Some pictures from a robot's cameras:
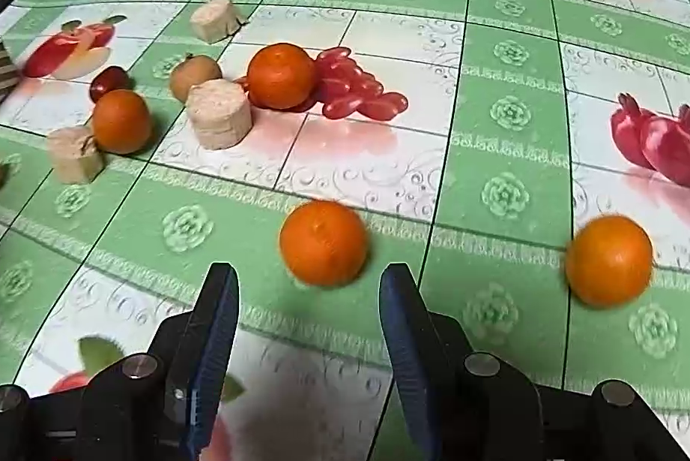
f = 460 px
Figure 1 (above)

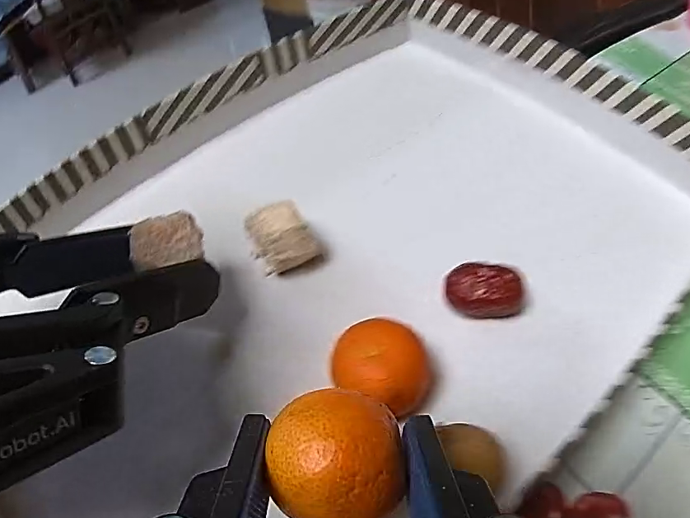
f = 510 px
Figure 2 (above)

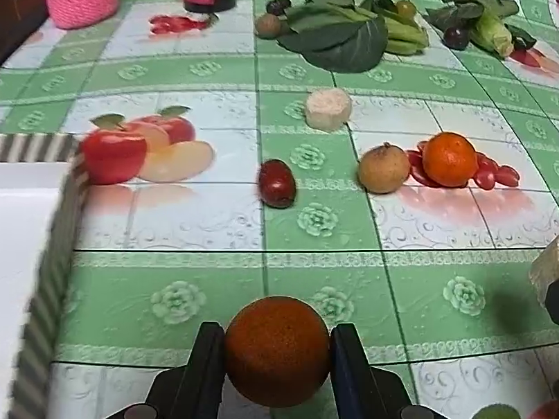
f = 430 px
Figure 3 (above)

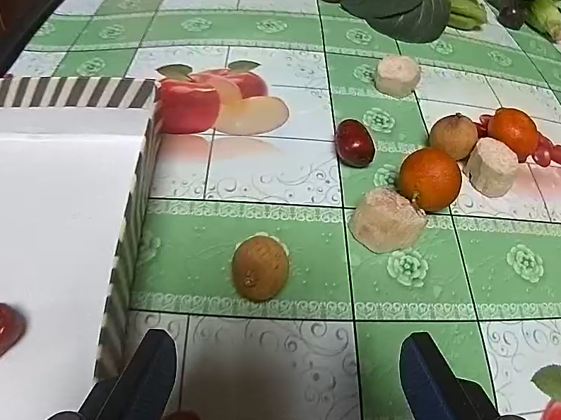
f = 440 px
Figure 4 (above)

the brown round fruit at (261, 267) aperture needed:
2.4 cm
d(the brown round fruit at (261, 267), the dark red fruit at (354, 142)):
9.1 cm
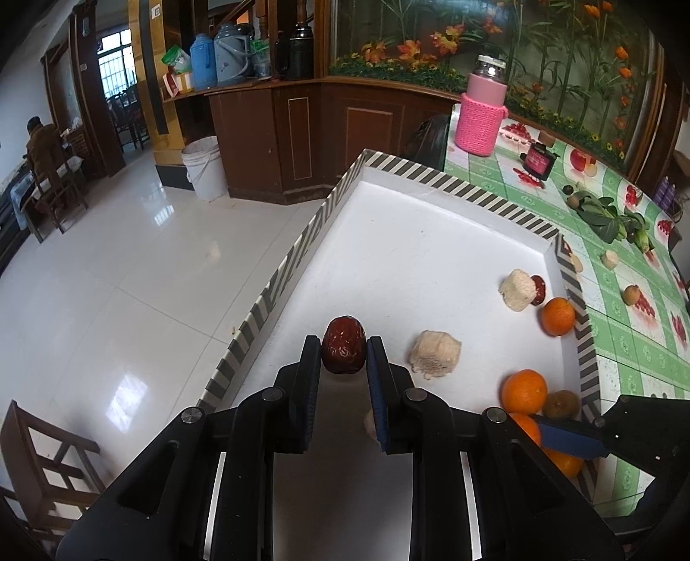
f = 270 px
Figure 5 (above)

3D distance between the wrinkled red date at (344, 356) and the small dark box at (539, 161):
50.0 cm
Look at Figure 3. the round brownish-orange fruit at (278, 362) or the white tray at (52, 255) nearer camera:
the round brownish-orange fruit
